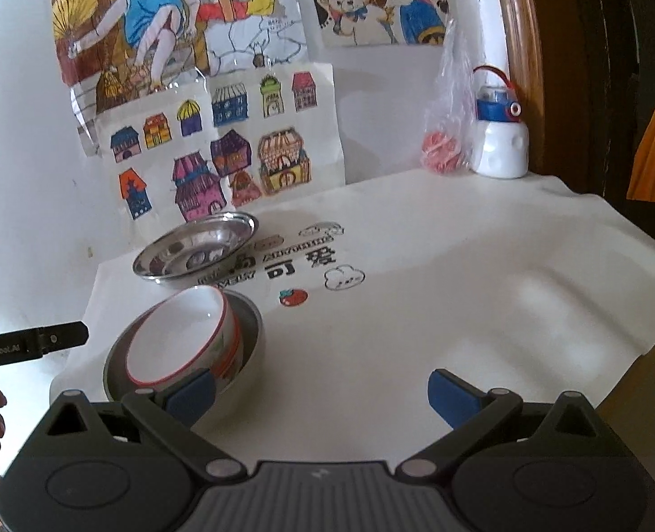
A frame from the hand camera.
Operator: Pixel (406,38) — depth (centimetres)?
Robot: 48.3 cm.
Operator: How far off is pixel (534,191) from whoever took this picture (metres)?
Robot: 0.453 m.
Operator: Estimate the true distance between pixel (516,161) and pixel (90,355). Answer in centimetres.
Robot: 68.2 cm.
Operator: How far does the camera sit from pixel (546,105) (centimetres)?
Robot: 46.8 cm.
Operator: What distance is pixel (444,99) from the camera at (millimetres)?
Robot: 470 mm.
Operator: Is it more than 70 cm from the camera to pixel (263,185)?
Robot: No.
